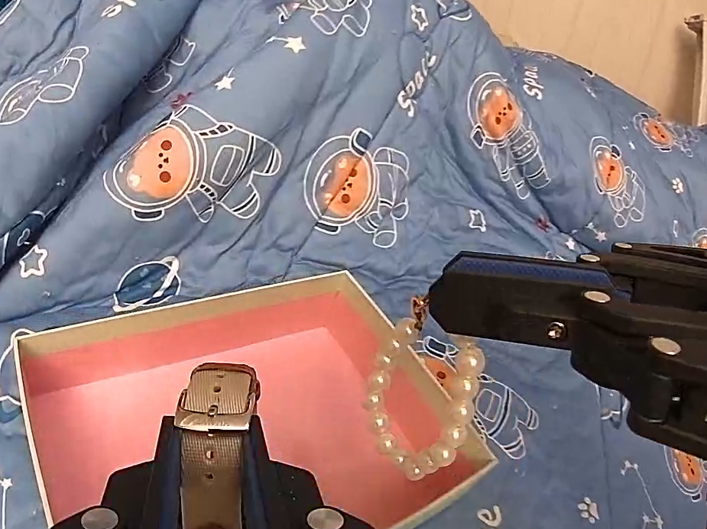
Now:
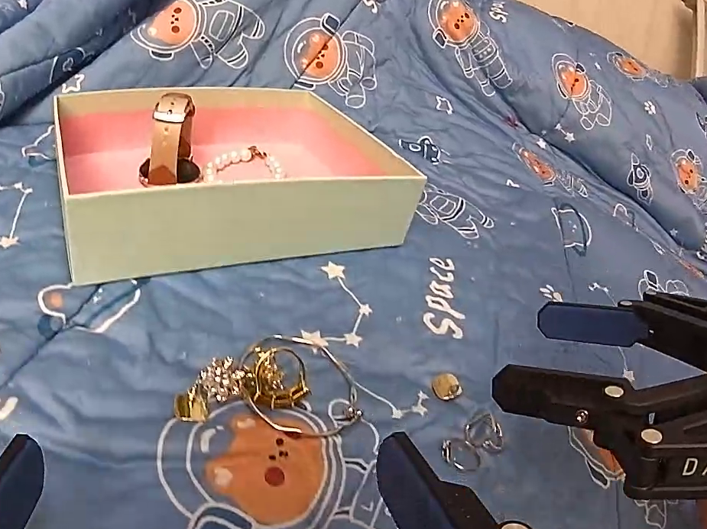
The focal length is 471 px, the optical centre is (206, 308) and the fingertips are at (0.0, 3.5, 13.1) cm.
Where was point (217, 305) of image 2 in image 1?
out of view
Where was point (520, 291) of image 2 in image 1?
[561, 522]
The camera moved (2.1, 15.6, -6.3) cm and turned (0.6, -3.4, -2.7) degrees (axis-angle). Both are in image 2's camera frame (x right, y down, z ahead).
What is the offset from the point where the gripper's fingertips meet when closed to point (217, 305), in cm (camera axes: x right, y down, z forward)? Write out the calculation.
Same point in image 1: out of view, so can't triangulate
Estimated depth ≈ 21.7 cm
Right of the camera = (x − centre x) × depth / focal length = (217 − 206) × 21.7 / 471 = 0.5 cm
Down from the camera = (y − centre y) × depth / focal length = (305 − 308) × 21.7 / 471 = -0.1 cm
Offset = (right, down, depth) − fingertips = (0.5, -0.1, 21.7) − (0.0, 3.5, 13.1) = (0.5, -3.6, 8.6) cm
Between the fingers? no
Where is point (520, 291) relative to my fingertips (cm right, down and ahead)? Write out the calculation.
Same point in image 1: (561, 522)
Lens distortion: too large to triangulate
Estimated depth ≈ 25.4 cm
Right of the camera ≈ 20.2 cm
Down from the camera ≈ -1.0 cm
Offset = (right, down, depth) − fingertips = (20.2, -1.0, 25.4) − (0.0, 3.5, 13.1) = (20.2, -4.5, 12.3) cm
Between the fingers? no
